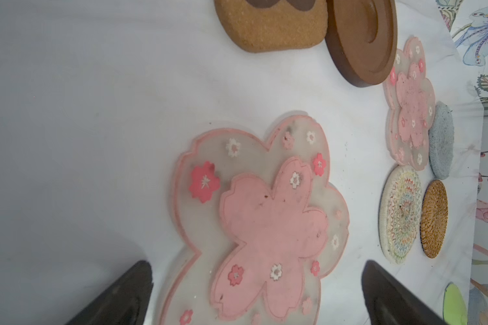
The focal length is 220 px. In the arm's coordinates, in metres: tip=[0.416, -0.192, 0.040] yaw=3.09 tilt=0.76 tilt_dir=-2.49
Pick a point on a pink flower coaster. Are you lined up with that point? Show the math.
Pink flower coaster: at (265, 230)
Spot straight below the gripper: (221, 250)
Error right in the picture: about 0.031 m
Error up in the picture: about 0.005 m
Picture right, in the arm's axes = (cos(yaw), sin(yaw)) = (cos(3.09), sin(3.09)) = (-0.999, 0.052)
Picture up, in the arm's axes = (-sin(yaw), cos(yaw)) = (-0.052, -0.999)
Move = error right * picture right + error up * picture up = 0.031 * (-0.999, 0.052) + 0.005 * (-0.052, -0.999) = (-0.031, -0.003) m
Goal = tip + move = (0.416, -0.192) + (-0.031, -0.003) = (0.385, -0.195) m
Length of the move = sqrt((-0.031)^2 + (-0.003)^2) = 0.031 m
Lined up (within 0.02 m)? 0.031 >= 0.02, so no
